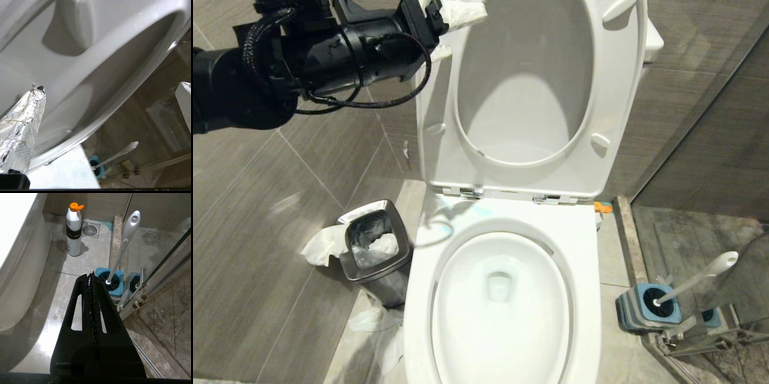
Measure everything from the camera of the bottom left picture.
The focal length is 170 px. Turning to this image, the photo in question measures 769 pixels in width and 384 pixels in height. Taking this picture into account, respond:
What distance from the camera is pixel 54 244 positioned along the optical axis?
871 mm

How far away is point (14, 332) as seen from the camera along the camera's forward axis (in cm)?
67.1

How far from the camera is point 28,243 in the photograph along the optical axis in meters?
0.445

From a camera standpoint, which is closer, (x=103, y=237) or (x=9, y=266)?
(x=9, y=266)

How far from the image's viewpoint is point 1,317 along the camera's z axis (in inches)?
22.29

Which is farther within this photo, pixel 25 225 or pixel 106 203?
pixel 106 203

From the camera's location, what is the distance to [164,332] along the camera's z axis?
718 millimetres

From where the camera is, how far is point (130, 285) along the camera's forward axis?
0.531m

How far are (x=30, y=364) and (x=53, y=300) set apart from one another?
0.271 metres

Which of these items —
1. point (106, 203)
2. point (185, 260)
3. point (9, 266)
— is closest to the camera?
point (185, 260)

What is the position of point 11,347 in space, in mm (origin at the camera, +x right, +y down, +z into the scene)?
(-337, 239, 646)

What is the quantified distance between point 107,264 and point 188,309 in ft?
1.304

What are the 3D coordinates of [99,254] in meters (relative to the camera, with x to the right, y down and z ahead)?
(0.019, -0.172, 0.878)

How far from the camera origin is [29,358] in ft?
2.097

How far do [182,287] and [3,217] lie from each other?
76.7cm

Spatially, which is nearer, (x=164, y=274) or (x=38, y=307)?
(x=164, y=274)

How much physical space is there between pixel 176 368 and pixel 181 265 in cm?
51.0

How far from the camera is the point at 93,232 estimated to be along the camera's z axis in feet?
3.068

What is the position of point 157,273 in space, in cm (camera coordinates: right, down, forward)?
(12.3, -3.0, 36.6)

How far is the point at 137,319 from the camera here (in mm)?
733

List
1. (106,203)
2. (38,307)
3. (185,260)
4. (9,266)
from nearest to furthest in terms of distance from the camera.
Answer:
(185,260) → (9,266) → (38,307) → (106,203)

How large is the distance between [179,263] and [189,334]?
1.730ft

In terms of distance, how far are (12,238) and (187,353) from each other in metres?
0.709
